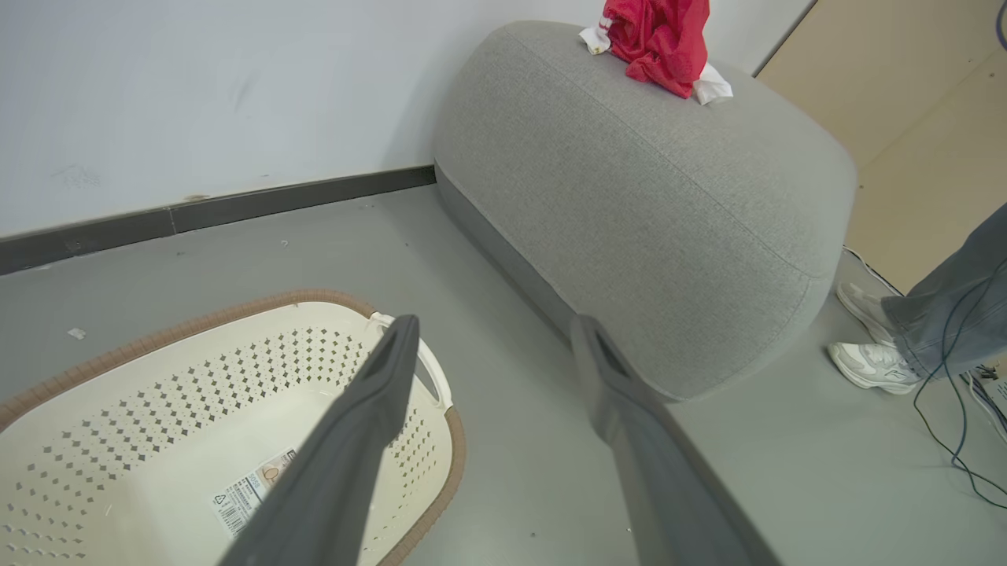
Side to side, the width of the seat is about 35.3 cm.
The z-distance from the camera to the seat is 42.0 cm.
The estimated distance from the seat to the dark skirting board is 53.1 cm.
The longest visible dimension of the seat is 53.4 cm.
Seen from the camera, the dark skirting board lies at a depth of 52.8 cm.
